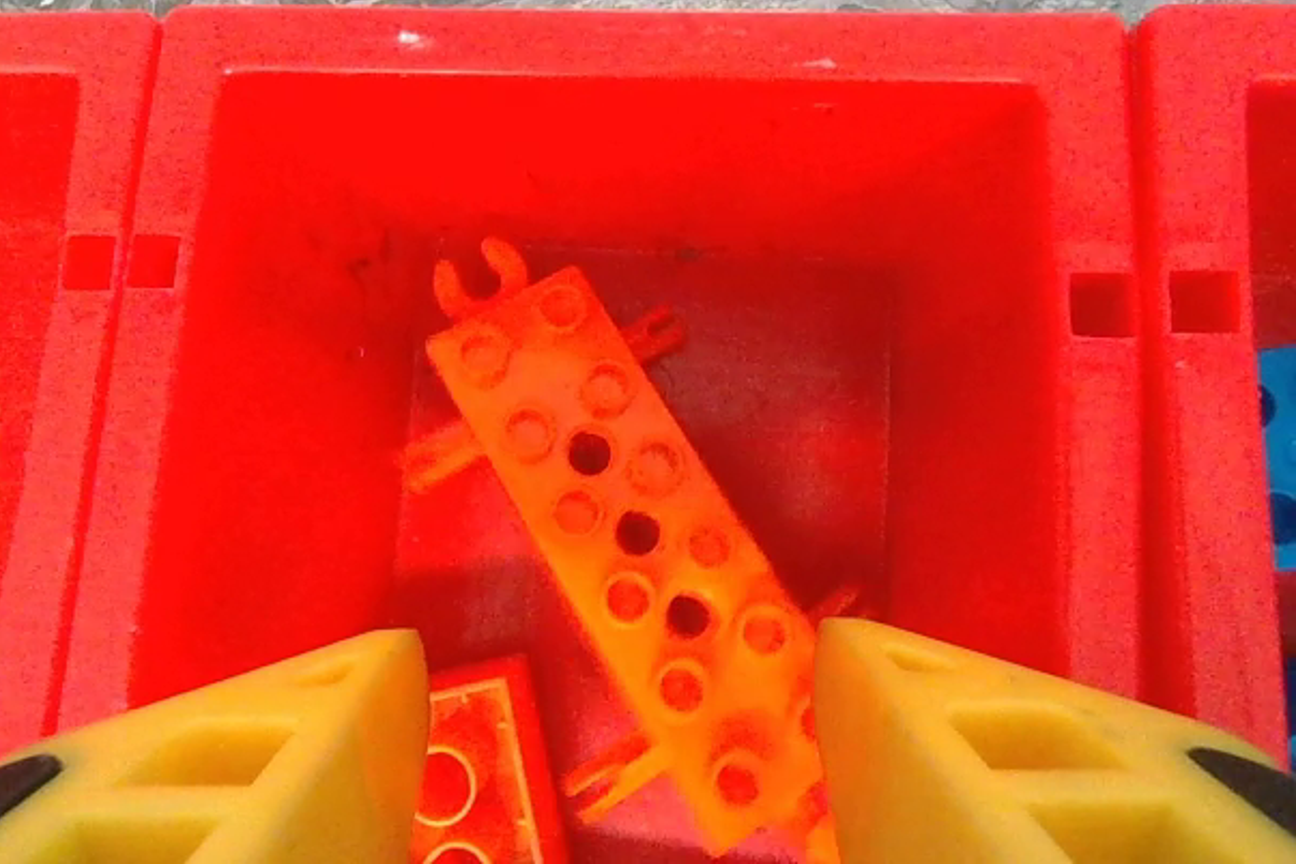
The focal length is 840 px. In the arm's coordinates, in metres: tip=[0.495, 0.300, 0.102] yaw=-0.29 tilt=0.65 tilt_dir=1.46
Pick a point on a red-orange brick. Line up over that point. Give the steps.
Red-orange brick: pixel (469, 768)
Spot straight below the gripper: (657, 619)
Offset right in the picture ≈ -0.032 m
Offset up in the picture ≈ -0.025 m
Picture right, in the arm's axes = (cos(yaw), sin(yaw)) = (cos(-0.29), sin(-0.29)) = (0.958, -0.286)
Picture up, in the arm's axes = (-sin(yaw), cos(yaw)) = (0.286, 0.958)
Move = offset right * picture right + offset up * picture up = -0.032 * (0.958, -0.286) + (-0.025) * (0.286, 0.958) = (-0.038, -0.015) m
Goal = tip + move = (0.495, 0.300) + (-0.038, -0.015) = (0.457, 0.285) m
Length of the move = sqrt((-0.038)^2 + (-0.015)^2) = 0.041 m
Lined up before the move (within 0.02 m)? 0.041 >= 0.02, so no
